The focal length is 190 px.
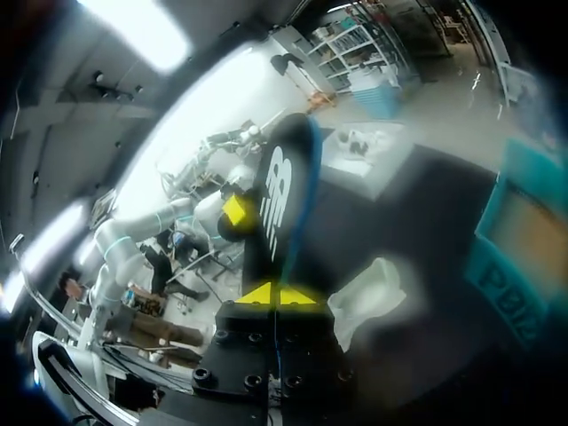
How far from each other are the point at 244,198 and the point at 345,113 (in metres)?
3.803

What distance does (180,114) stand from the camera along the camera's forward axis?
358.4 centimetres

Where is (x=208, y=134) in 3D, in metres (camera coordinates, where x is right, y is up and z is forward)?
(-1.679, 1.934, 3.986)

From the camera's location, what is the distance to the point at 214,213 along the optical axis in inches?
17.73

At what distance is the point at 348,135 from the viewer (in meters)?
0.676

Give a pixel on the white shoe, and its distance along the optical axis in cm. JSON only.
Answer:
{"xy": [373, 294], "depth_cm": 31.2}

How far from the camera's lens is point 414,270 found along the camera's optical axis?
317mm

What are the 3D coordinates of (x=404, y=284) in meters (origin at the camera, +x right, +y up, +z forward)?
(0.273, -0.150, 0.318)

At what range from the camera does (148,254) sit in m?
3.075

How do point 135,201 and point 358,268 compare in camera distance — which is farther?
point 135,201

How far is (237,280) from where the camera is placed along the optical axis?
6.935ft

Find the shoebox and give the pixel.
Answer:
[506,240]

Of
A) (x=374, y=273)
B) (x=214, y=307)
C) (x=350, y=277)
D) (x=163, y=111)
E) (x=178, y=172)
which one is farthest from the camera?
(x=163, y=111)

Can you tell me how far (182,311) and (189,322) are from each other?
0.997 feet

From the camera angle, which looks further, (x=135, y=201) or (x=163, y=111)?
(x=135, y=201)

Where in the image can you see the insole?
[284, 196]

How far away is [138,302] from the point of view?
10.273 feet

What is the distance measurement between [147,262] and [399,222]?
3.950 meters

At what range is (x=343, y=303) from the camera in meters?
0.309

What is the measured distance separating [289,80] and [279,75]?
0.303m
